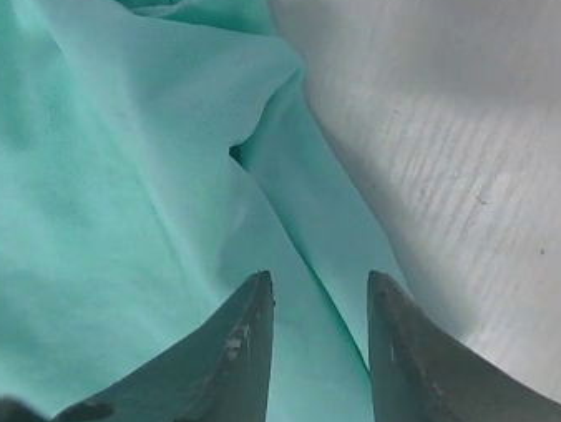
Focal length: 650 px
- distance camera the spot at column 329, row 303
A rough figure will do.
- Approximately 21 cm.
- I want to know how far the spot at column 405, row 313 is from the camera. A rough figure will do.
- Looks like 11 cm.
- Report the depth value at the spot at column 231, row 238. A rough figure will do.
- 19 cm.
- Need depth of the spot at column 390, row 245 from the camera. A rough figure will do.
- 21 cm, roughly.
